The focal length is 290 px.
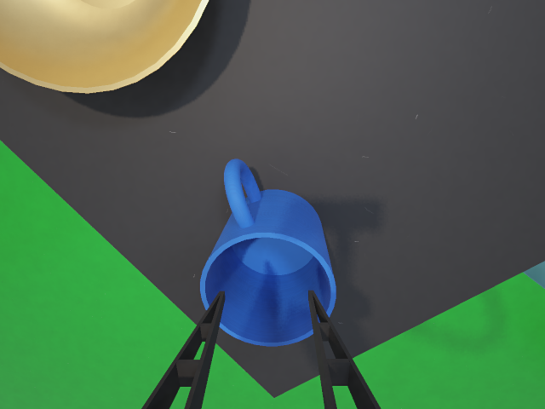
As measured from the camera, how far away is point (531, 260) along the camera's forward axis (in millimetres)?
242

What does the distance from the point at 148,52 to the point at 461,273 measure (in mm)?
295

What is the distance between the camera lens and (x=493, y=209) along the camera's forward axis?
0.229 m

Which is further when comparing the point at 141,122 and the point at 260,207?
the point at 141,122

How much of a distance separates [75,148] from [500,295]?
143.9 centimetres

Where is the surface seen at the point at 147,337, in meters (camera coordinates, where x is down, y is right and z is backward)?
(0.609, -0.570, -1.322)

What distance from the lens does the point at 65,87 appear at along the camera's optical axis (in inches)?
6.72

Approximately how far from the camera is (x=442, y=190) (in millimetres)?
226

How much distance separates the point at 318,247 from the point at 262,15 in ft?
0.512

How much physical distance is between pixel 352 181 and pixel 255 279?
11.4 cm

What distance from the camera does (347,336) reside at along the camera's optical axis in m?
0.282

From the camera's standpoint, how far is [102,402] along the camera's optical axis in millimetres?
1496

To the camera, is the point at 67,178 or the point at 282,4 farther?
the point at 67,178

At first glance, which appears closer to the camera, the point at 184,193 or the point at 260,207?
the point at 260,207

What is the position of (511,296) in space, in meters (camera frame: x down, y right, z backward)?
(0.358, 0.933, -1.131)

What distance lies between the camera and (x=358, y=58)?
0.198 m

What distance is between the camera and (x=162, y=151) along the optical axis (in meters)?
0.229

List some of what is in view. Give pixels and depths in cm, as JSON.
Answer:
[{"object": "mug", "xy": [267, 265], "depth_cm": 25.5}]
